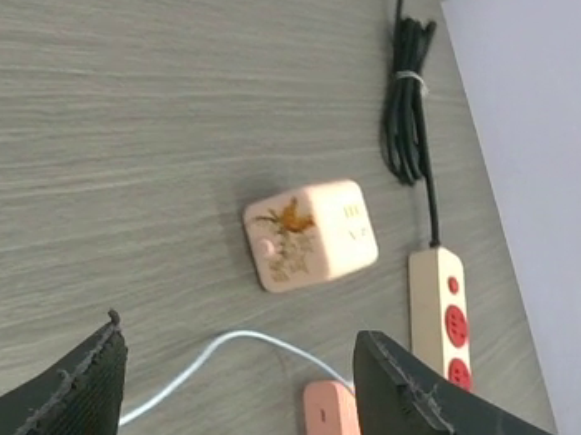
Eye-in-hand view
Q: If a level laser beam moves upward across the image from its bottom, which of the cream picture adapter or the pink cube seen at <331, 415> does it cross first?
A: The pink cube
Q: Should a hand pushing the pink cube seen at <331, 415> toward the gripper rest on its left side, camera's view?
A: No
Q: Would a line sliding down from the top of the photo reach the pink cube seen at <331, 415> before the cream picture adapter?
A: No
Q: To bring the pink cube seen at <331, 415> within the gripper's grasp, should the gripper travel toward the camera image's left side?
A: No
